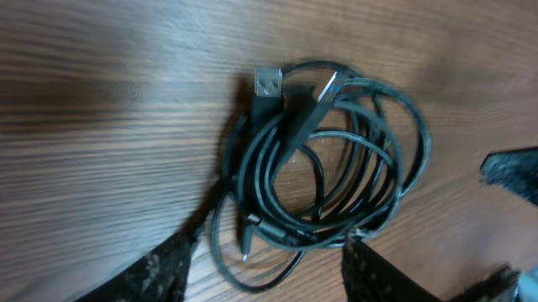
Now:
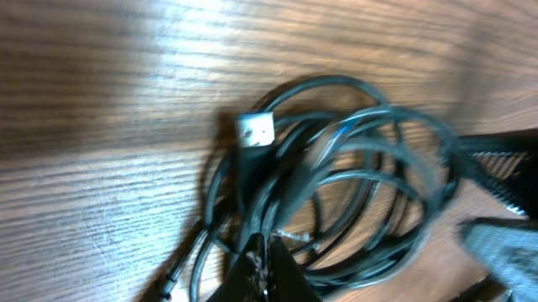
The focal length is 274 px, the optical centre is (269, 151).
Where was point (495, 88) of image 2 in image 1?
[472, 83]
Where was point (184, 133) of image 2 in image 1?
[210, 96]
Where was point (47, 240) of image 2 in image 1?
[104, 172]
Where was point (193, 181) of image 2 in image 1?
[214, 137]
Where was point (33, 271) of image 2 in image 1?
[92, 198]
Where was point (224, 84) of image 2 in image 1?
[242, 59]
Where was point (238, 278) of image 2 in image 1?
on the gripper
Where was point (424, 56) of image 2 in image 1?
[404, 49]
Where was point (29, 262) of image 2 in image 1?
[90, 189]
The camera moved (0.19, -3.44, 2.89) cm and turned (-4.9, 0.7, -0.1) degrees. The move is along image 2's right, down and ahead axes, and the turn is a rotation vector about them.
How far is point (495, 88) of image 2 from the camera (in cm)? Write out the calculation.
In image 1: (472, 83)
Lens distortion: small
Without the rotation = (472, 83) rotated by (4.9, -0.7, 0.1) degrees = (472, 59)
Shift in y = 59 - 88 = -29 px
Pixels from centre = 59 - 151 = -92 px
Depth = (focal length * move down - pixels from centre * move ahead) / shift = (274 * (-3.44) - (-92) * 2.89) / (-29) = (-942.56 - (-265.88)) / (-29) = -676.68 / (-29) = 23.3 cm
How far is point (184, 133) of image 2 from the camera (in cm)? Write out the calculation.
In image 1: (210, 96)
Lens distortion: small
Without the rotation = (210, 96) rotated by (4.9, -0.7, 0.1) degrees = (205, 71)
Shift in y = 71 - 133 = -62 px
Pixels from centre = 71 - 151 = -80 px
Depth = (focal length * move down - pixels from centre * move ahead) / shift = (274 * (-3.44) - (-80) * 2.89) / (-62) = (-942.56 - (-231.2)) / (-62) = -711.36 / (-62) = 11.5 cm
